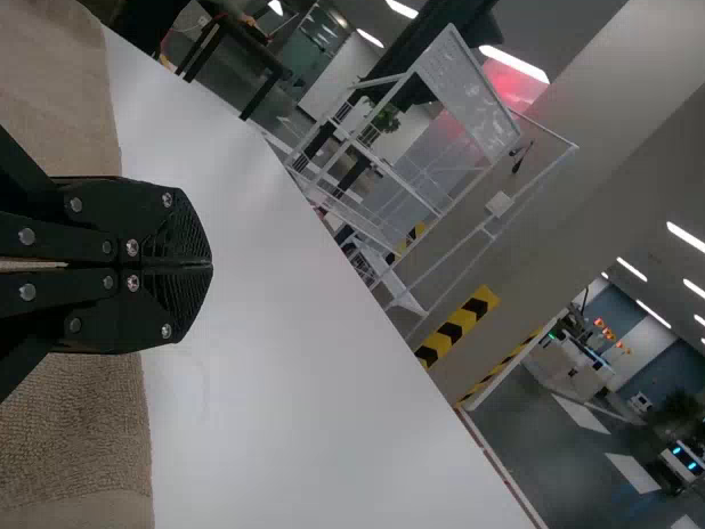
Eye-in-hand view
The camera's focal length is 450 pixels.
1. Checking: how far is the spot at pixel (632, 301) from my camera right now?
A) 27 ft B) 18 ft
A
2. Please report the distance between the lens and the spot at pixel (403, 98).
A) 3 ft B) 7 ft
B
3. Roughly how far is the spot at pixel (519, 489) from the spot at pixel (470, 32) in the actual scene?
A) 18 ft B) 9 ft
B
